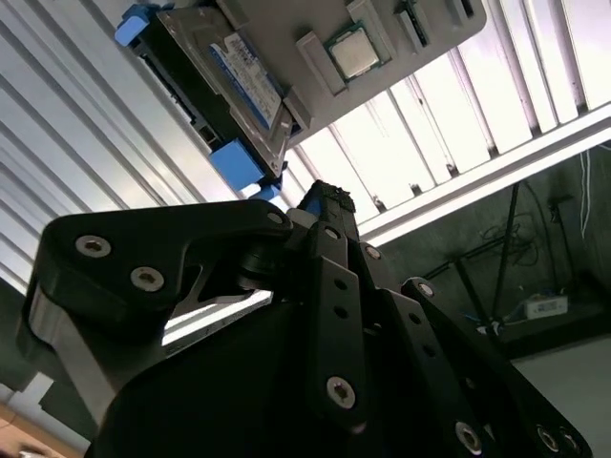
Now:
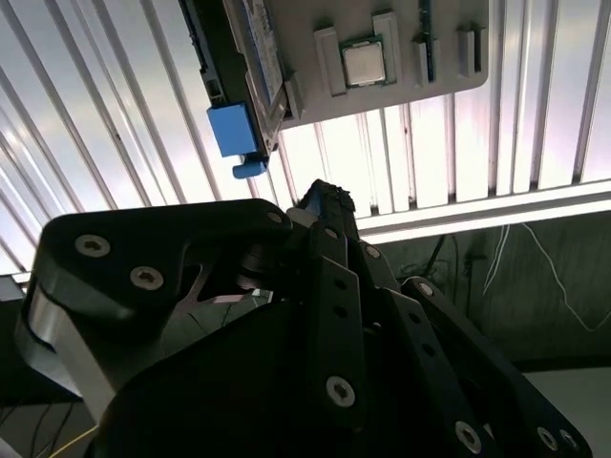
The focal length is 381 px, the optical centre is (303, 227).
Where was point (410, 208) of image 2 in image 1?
[453, 176]
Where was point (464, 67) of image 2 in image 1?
[455, 16]
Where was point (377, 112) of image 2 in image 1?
[384, 93]
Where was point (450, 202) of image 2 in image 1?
[492, 157]
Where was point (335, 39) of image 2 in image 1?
[318, 42]
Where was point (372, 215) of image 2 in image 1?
[415, 195]
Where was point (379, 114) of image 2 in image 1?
[387, 95]
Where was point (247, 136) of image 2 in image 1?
[251, 167]
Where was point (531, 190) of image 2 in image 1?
[581, 114]
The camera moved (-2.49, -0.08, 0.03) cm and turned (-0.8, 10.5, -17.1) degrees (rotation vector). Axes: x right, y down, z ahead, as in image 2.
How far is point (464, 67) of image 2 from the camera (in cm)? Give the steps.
Match in image 1: (455, 16)
Lens distortion: small
Corrected for the turn = (455, 16) rotated by (0.8, -10.5, 17.1) degrees = (432, 64)
Disparity in x = 432 − 464 = -32 px
Pixels from centre = 432 − 303 = 129 px
Depth = (focal length × move right − pixels from centre × move ahead) / disparity = (381 × (-2.49) − 129 × 0.03) / (-32) = (-948.69 − 3.87) / (-32) = -952.56 / (-32) = 29.8 cm
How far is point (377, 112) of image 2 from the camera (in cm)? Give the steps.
Match in image 1: (384, 93)
Lens distortion: small
Corrected for the turn = (384, 93) rotated by (0.8, -10.5, 17.1) degrees = (350, 110)
Disparity in x = 350 − 377 = -27 px
Pixels from centre = 350 − 303 = 47 px
Depth = (focal length × move right − pixels from centre × move ahead) / disparity = (381 × (-2.49) − 47 × 0.03) / (-27) = (-948.69 − 1.41) / (-27) = -950.1 / (-27) = 35.2 cm
